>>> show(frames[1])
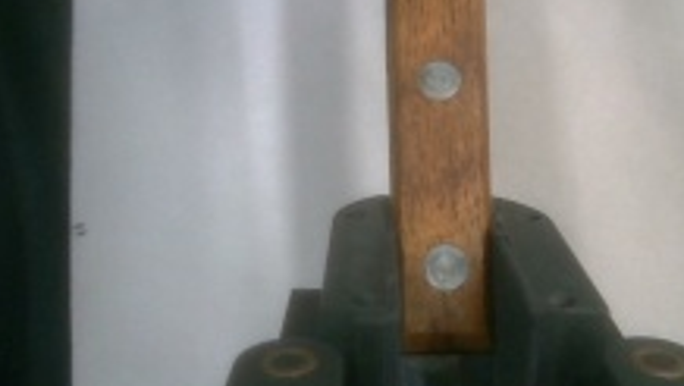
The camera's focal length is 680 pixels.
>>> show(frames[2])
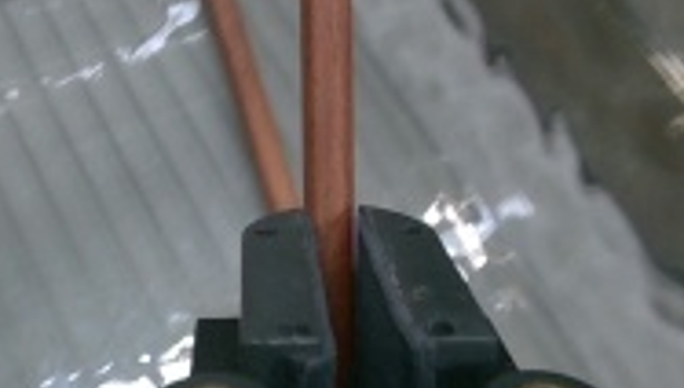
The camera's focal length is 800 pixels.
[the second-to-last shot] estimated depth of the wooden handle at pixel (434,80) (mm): 81
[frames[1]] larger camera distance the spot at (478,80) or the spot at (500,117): spot at (500,117)
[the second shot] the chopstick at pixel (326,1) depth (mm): 91
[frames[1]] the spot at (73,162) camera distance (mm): 153
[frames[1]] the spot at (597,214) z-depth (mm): 151
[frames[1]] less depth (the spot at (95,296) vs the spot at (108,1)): spot at (95,296)
